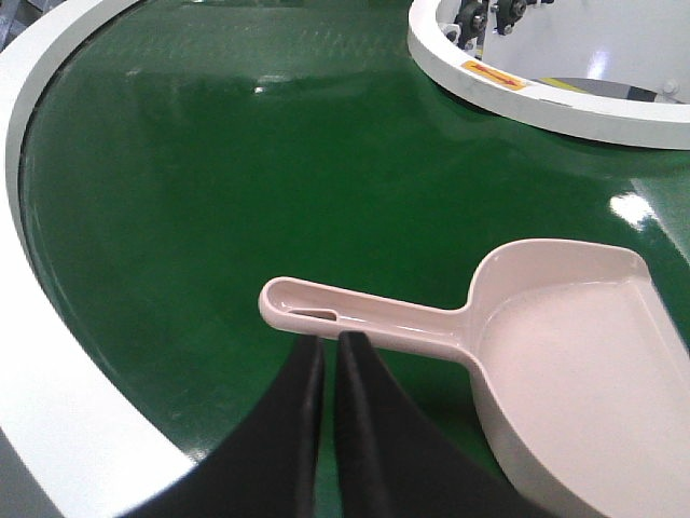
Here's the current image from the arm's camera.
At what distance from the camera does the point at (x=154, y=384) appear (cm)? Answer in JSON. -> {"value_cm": 35.7}
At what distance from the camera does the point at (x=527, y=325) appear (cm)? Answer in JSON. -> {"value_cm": 38.5}
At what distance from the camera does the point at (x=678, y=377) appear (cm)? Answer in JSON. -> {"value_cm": 35.0}
